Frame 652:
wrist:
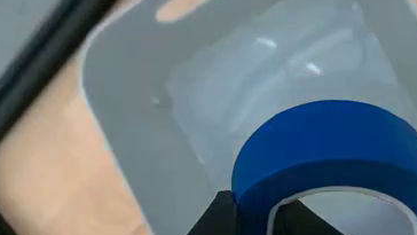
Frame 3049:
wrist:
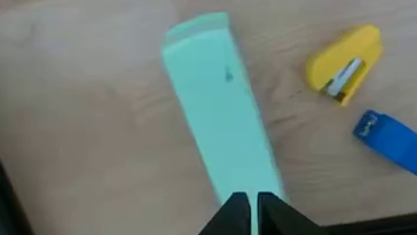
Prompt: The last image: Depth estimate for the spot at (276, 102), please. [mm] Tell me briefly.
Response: I'd estimate 197 mm.

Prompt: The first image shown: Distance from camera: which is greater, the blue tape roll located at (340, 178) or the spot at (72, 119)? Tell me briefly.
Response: That would be the spot at (72, 119).

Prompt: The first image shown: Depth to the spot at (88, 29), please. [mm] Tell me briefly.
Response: Roughly 243 mm.

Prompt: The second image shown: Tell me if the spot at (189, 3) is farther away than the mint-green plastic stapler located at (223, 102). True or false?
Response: True.

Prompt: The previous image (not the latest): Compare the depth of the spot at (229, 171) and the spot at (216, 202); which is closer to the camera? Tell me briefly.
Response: That's the spot at (216, 202).

